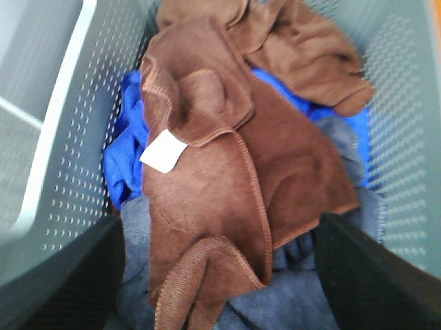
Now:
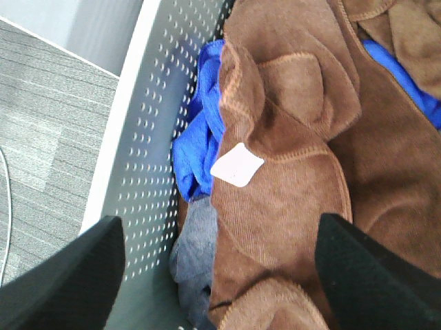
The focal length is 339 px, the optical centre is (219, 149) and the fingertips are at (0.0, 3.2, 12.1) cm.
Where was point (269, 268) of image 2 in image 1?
[198, 235]
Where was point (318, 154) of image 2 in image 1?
[225, 133]
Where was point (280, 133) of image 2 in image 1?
[195, 124]
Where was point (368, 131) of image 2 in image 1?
[262, 126]
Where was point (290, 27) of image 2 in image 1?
[194, 54]
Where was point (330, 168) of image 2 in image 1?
[237, 146]
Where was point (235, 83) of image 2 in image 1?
[154, 73]
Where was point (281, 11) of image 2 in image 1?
[186, 44]
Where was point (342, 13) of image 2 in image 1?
[232, 47]
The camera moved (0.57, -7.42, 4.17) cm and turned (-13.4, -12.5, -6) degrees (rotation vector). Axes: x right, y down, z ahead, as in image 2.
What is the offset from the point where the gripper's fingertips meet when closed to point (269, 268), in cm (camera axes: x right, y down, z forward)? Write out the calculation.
Same point in image 1: (198, 235)
Lens distortion: small
Without the rotation = (198, 235) rotated by (13.4, 12.5, 6) degrees = (268, 155)
Shift in y = 155 − 268 = -113 px
Pixels from centre = 155 − 149 = 6 px
Depth = (focal length × move down − pixels from centre × move ahead) ÷ shift = (339 × (-7.42) − 6 × 4.17) ÷ (-113) = (-2515.38 − 25.02) ÷ (-113) = -2540.4 ÷ (-113) = 22.5 cm
Right of the camera = (x − centre x) × depth ÷ focal length = (269 − 219) × 22.5 ÷ 339 = 3.3 cm
Down from the camera = (y − centre y) × depth ÷ focal length = (268 − 149) × 22.5 ÷ 339 = 7.9 cm
Offset = (right, down, depth) − fingertips = (3.3, 7.9, 22.5) − (0.0, 3.2, 12.1) = (3.3, 4.7, 10.4) cm
Would closing now pinch that exact spot? no
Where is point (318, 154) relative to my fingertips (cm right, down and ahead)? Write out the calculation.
Same point in image 1: (225, 133)
Lens distortion: small
Without the rotation = (225, 133) rotated by (13.4, 12.5, 6) degrees = (309, 54)
Shift in y = 54 − 154 = -100 px
Pixels from centre = 54 − 149 = -95 px
Depth = (focal length × move down − pixels from centre × move ahead) ÷ shift = (339 × (-7.42) − (-95) × 4.17) ÷ (-100) = (-2515.38 − (-396.15)) ÷ (-100) = -2119.23 ÷ (-100) = 21.2 cm
Right of the camera = (x − centre x) × depth ÷ focal length = (318 − 219) × 21.2 ÷ 339 = 6.2 cm
Down from the camera = (y − centre y) × depth ÷ focal length = (154 − 149) × 21.2 ÷ 339 = 0.3 cm
Offset = (right, down, depth) − fingertips = (6.2, 0.3, 21.2) − (0.0, 3.2, 12.1) = (6.2, -2.9, 9.1) cm
Would closing now pinch that exact spot? no
